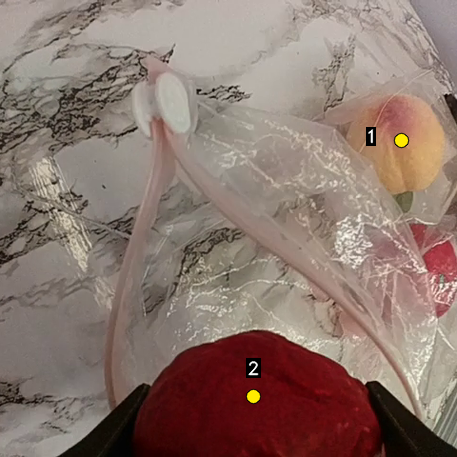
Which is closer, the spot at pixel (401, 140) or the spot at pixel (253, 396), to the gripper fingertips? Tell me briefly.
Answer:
The nearer one: the spot at pixel (253, 396).
